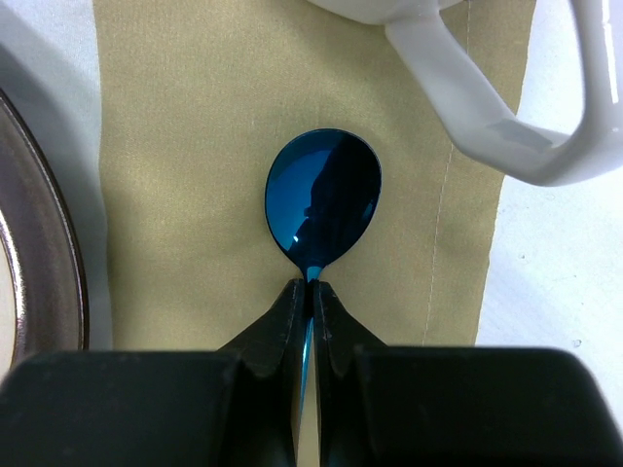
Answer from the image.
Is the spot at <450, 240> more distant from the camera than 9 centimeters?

yes

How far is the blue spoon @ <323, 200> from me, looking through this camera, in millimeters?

Maybe 135 millimeters.

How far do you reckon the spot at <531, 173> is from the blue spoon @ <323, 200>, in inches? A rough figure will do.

3 inches or so.

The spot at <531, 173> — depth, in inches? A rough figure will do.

It's about 3 inches away.

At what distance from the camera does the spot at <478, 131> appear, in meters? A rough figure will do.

Approximately 0.08 meters.

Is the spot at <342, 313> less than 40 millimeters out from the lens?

no

